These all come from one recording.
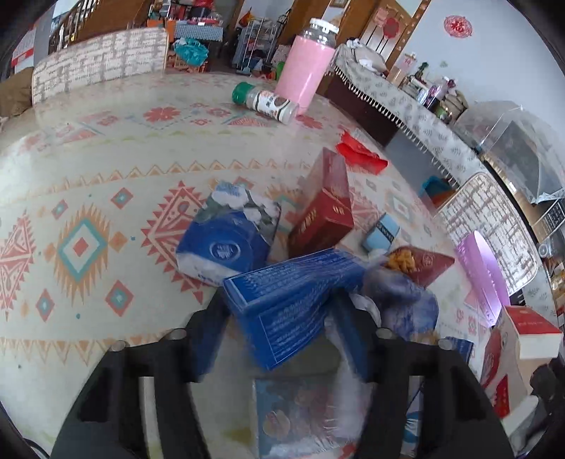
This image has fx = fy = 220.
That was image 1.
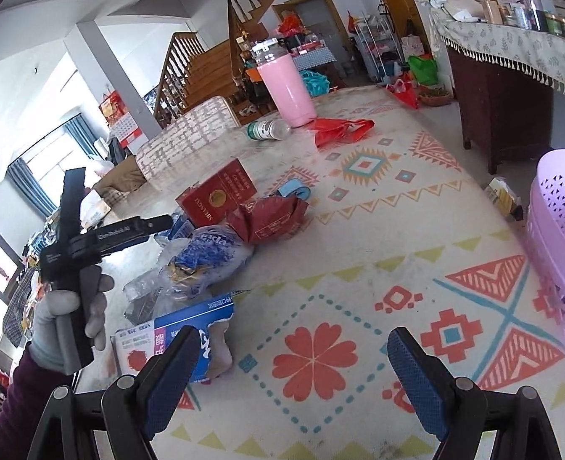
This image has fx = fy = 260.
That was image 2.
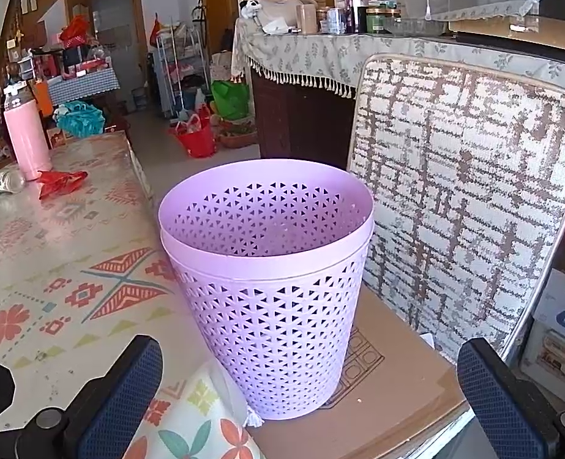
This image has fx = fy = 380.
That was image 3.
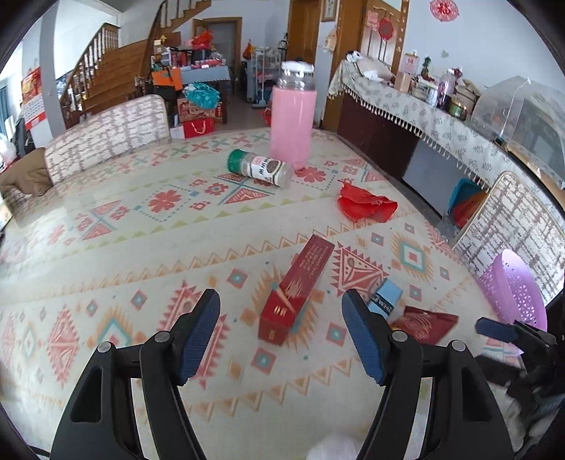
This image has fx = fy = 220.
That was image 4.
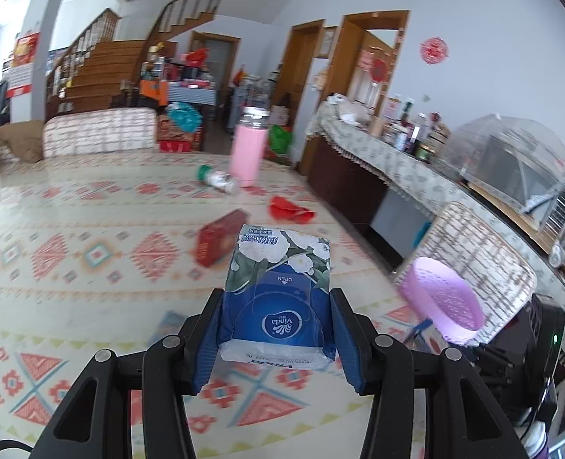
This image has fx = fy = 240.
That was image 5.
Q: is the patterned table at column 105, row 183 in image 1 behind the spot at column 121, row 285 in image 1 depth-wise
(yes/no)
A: yes
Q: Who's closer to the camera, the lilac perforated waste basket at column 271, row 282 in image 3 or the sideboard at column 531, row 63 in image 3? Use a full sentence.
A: Between the lilac perforated waste basket at column 271, row 282 in image 3 and the sideboard at column 531, row 63 in image 3, the one closer to the camera is the lilac perforated waste basket.
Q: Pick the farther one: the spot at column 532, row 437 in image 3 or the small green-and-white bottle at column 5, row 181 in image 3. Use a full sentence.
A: In terms of distance to the camera, between the spot at column 532, row 437 in image 3 and the small green-and-white bottle at column 5, row 181 in image 3 the larger belongs to the small green-and-white bottle at column 5, row 181 in image 3.
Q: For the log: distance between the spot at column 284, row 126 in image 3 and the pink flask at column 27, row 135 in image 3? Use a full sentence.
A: The direct distance between the spot at column 284, row 126 in image 3 and the pink flask at column 27, row 135 in image 3 works out to 117.6 cm.
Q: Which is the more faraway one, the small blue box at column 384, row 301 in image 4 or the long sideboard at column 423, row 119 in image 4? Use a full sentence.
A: For the small blue box at column 384, row 301 in image 4 versus the long sideboard at column 423, row 119 in image 4, the deeper object is the long sideboard.
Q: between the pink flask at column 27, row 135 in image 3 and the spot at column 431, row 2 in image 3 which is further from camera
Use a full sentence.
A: Measured from the camera, the farther of the pink flask at column 27, row 135 in image 3 and the spot at column 431, row 2 in image 3 is the spot at column 431, row 2 in image 3.
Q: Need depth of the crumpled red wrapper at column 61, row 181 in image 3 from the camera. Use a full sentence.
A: Along the camera's viewing axis, the crumpled red wrapper at column 61, row 181 in image 3 is 51.3 cm out.
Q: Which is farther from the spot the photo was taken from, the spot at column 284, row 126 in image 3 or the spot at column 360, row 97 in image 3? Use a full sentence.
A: Comparing the spot at column 360, row 97 in image 3 and the spot at column 284, row 126 in image 3, the more distant object is the spot at column 284, row 126 in image 3.
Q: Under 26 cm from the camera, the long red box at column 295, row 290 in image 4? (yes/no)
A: yes
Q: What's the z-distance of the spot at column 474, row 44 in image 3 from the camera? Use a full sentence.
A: Measured from the camera, the spot at column 474, row 44 in image 3 is 70.5 cm away.
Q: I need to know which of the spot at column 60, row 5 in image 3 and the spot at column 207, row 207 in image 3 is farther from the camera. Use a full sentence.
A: As for the spot at column 60, row 5 in image 3 and the spot at column 207, row 207 in image 3, the farther away is the spot at column 60, row 5 in image 3.
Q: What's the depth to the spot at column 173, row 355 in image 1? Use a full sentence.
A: The depth of the spot at column 173, row 355 in image 1 is 6.2 cm.
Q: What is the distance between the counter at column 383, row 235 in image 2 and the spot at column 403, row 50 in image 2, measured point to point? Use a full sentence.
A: The direct distance between the counter at column 383, row 235 in image 2 and the spot at column 403, row 50 in image 2 works out to 372.5 cm.
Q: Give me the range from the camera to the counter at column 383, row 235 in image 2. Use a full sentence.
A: In camera coordinates, the counter at column 383, row 235 in image 2 has a depth of 19.2 cm.
